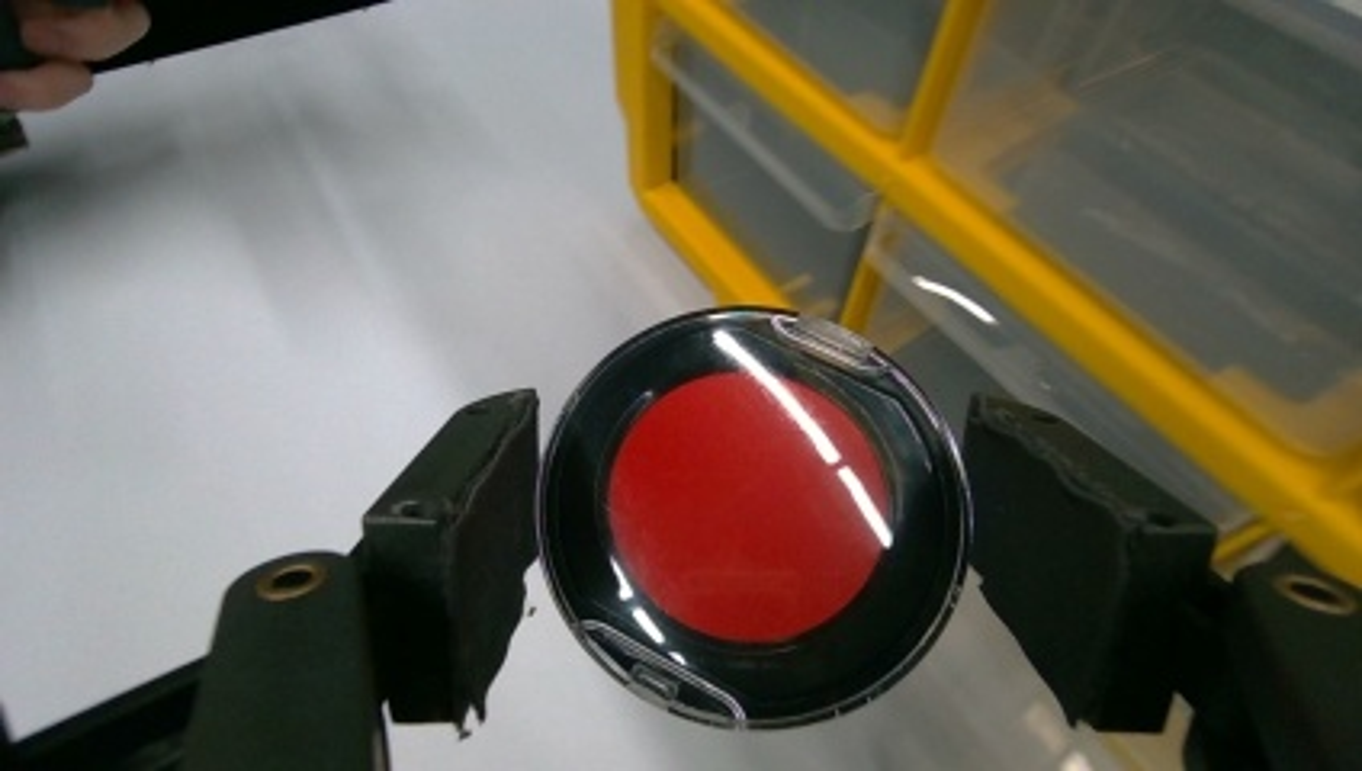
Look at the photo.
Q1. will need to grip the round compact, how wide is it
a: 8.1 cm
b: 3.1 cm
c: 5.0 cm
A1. c

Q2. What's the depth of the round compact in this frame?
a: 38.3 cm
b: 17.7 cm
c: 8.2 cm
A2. c

